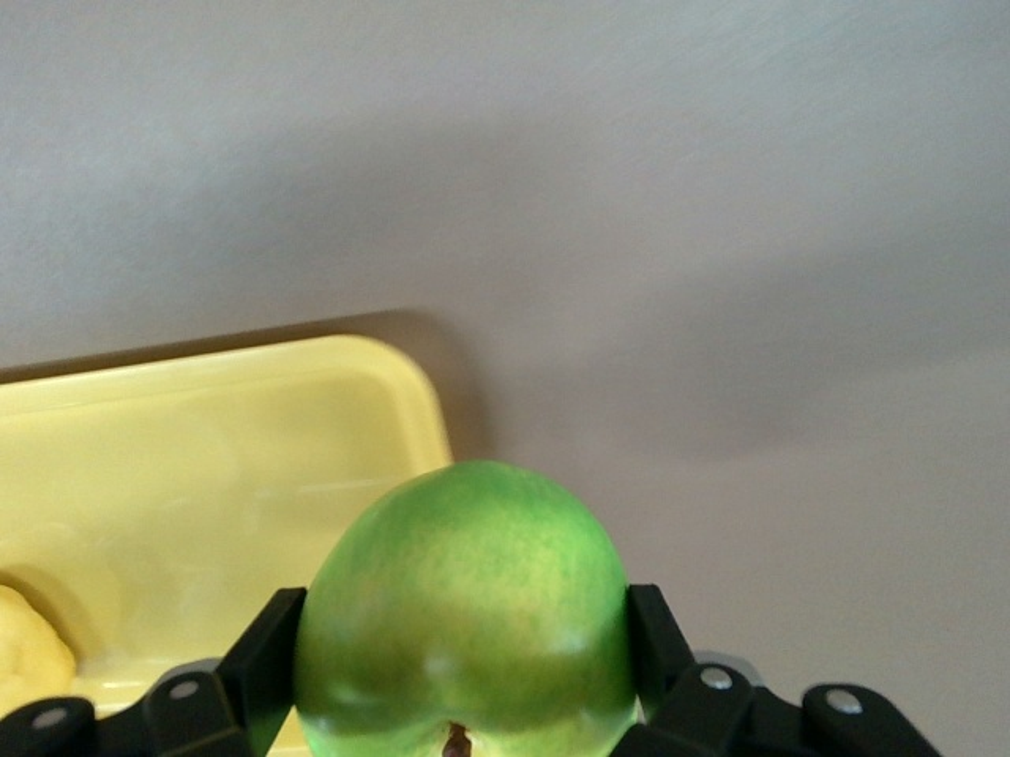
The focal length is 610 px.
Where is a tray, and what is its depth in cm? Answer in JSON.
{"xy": [177, 489], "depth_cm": 30.7}
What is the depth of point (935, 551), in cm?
31.2
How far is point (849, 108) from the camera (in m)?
0.228
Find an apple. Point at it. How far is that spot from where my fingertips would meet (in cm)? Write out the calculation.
Where the fingertips would meet: at (468, 603), depth ~ 16.4 cm
Apple: at (464, 626), depth ~ 11.6 cm
Forward = object depth - fingertip depth = 11.6 - 16.4 = -4.8 cm
Right of the fingertips ~ 0.2 cm
Down from the fingertips ~ -1.3 cm
Distance = sqrt(forward**2 + right**2 + down**2) = sqrt((-4.8)**2 + 0.2**2 + (-1.3)**2) = 5.0 cm
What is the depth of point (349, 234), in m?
0.257
